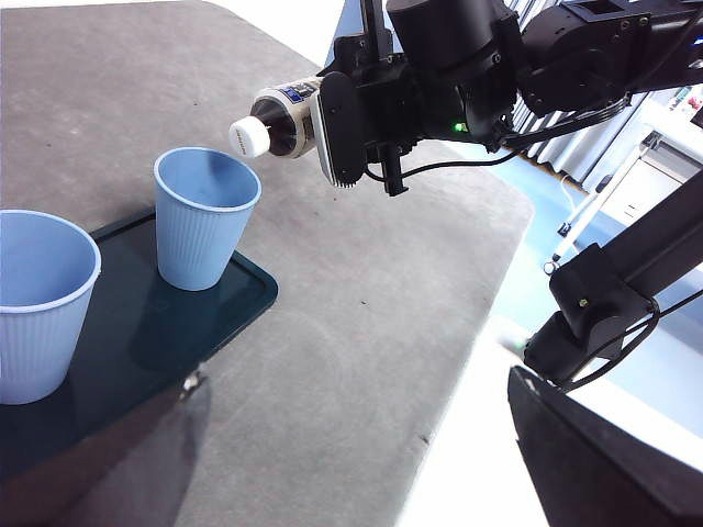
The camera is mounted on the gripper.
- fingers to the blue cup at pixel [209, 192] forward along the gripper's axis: 14.1 inches
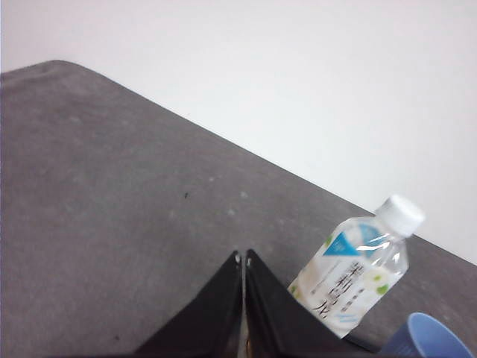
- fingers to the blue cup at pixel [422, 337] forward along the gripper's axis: 6.9 inches
